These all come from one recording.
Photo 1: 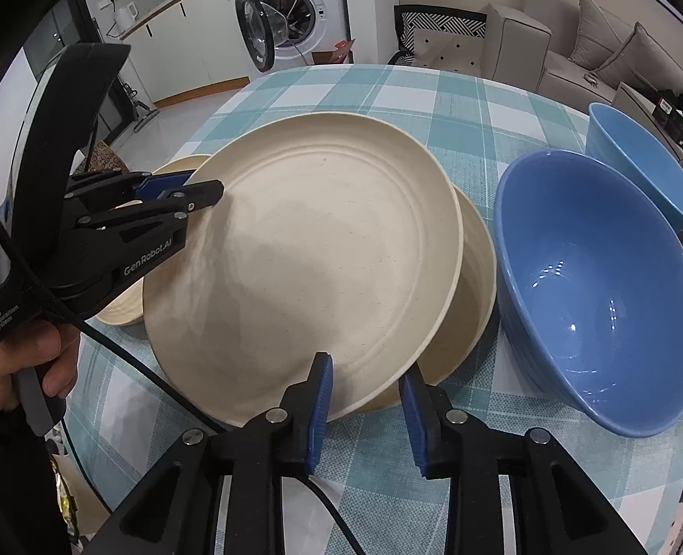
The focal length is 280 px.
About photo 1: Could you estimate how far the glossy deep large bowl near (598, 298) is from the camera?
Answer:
14.1 cm
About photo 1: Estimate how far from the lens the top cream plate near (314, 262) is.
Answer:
15.9 cm
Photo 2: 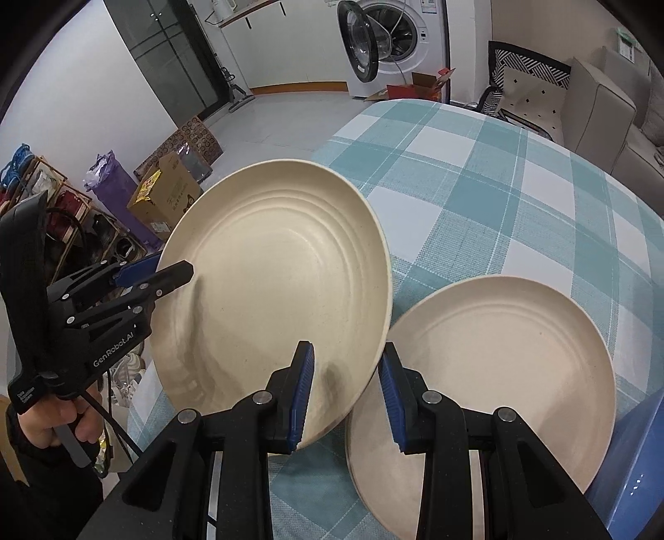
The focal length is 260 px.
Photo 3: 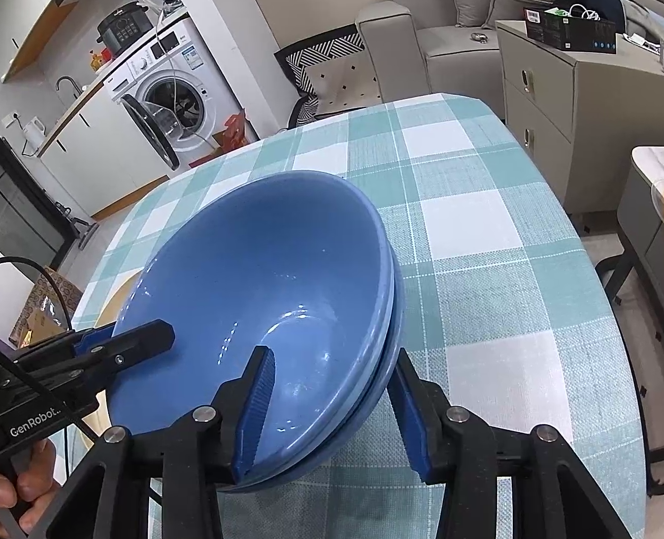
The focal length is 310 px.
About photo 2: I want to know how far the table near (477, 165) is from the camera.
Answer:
24.8 cm
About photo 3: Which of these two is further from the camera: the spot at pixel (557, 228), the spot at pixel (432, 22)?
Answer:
The spot at pixel (432, 22)
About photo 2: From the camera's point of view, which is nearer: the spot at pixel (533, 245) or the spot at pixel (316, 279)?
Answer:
The spot at pixel (316, 279)
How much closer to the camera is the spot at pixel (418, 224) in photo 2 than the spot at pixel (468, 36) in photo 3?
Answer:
65.5 cm
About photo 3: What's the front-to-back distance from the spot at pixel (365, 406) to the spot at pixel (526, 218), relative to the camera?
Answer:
13.4 cm
